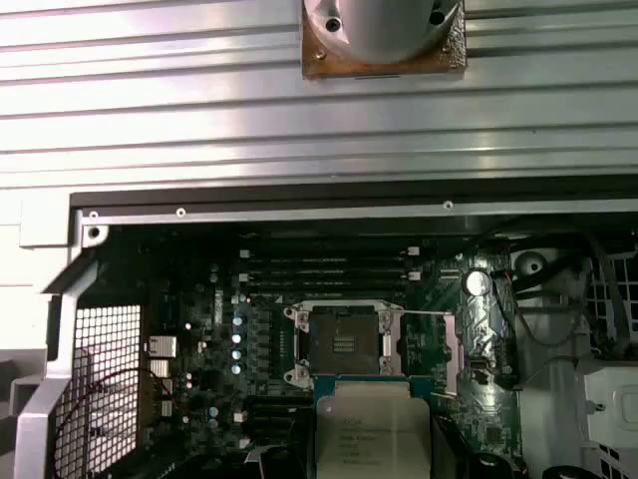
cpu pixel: 364,435
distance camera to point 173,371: 33.7 cm
